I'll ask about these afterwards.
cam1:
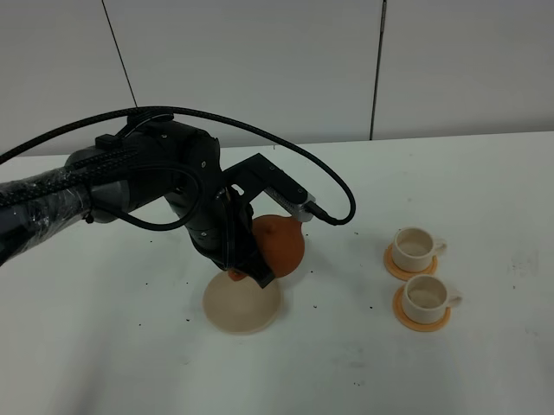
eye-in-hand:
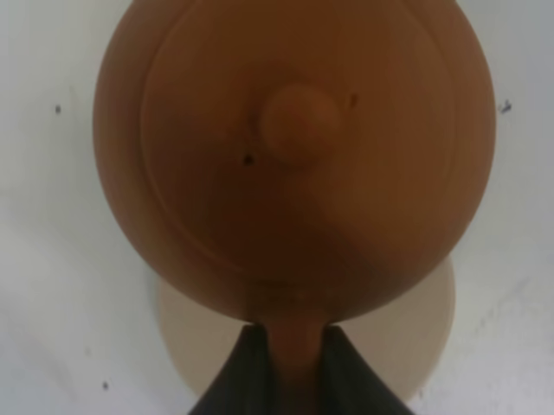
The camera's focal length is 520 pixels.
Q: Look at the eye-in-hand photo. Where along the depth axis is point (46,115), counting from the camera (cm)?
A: 20.0
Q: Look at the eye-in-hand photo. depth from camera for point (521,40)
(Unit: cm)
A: 17.4
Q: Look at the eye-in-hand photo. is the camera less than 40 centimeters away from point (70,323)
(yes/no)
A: yes
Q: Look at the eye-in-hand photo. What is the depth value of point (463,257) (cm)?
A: 19.1
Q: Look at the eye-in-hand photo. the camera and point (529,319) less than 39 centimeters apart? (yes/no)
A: yes
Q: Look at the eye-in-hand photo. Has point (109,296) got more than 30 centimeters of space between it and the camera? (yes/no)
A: no
